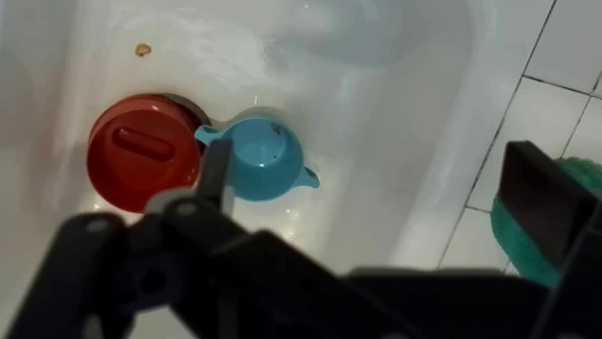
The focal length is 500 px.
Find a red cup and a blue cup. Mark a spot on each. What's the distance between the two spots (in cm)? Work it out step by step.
Red cup: pixel (142, 147), depth ≈ 57.9 cm
Blue cup: pixel (267, 168), depth ≈ 59.2 cm
Offset across the image ≈ 14.6 cm
Depth offset = 59.2 - 57.9 = 1.3 cm
Distance = sqrt(offset across the image^2 + depth offset^2) = sqrt(14.6^2 + 1.3^2) = 14.7 cm
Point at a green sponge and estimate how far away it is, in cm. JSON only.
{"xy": [594, 175], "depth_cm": 36.9}
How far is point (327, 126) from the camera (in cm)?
58.3
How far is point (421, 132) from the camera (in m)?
0.436
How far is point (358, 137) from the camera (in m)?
0.579
